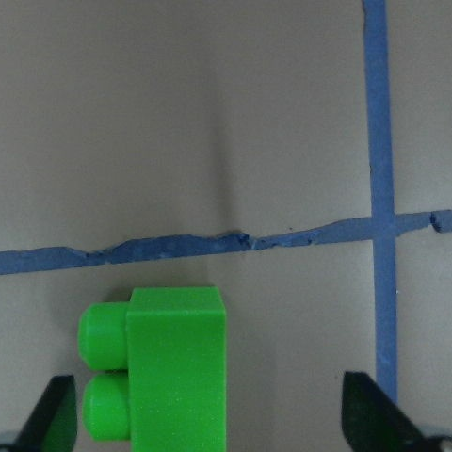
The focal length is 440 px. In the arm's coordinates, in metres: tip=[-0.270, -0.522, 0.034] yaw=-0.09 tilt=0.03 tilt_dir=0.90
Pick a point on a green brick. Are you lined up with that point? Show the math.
Green brick: at (169, 367)
Where the gripper would land: (204, 375)
Gap right in the picture ≈ -0.013 m
Gap up in the picture ≈ 0.004 m
Picture right, in the arm's axes = (cos(yaw), sin(yaw)) = (cos(-0.09), sin(-0.09)) = (0.996, -0.090)
Picture up, in the arm's axes = (-sin(yaw), cos(yaw)) = (0.090, 0.996)
Move = gap right * picture right + gap up * picture up = -0.013 * (0.996, -0.090) + 0.004 * (0.090, 0.996) = (-0.013, 0.005) m
Goal = tip + move = (-0.270, -0.522) + (-0.013, 0.005) = (-0.283, -0.517) m
Distance to move = sqrt((-0.013)^2 + 0.005^2) = 0.014 m
Lined up (within 0.02 m)? 0.014 < 0.02, so yes
